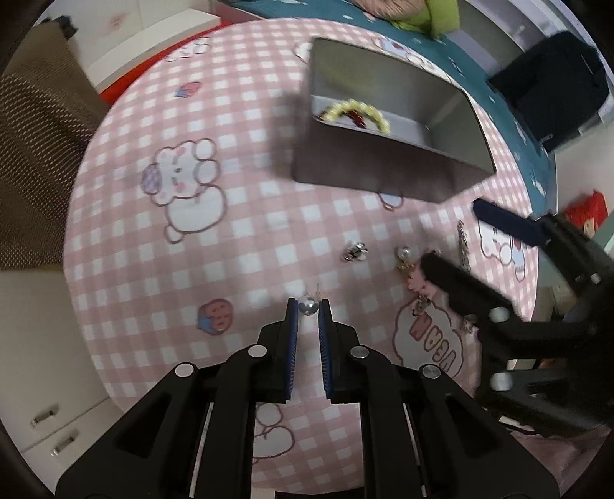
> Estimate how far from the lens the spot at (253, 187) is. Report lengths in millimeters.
157
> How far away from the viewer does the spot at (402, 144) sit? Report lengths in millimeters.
111
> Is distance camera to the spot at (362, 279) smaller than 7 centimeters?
no
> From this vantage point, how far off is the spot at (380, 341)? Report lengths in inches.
6.1
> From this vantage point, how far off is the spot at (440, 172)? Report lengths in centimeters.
13.4
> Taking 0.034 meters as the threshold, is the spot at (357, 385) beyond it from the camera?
yes
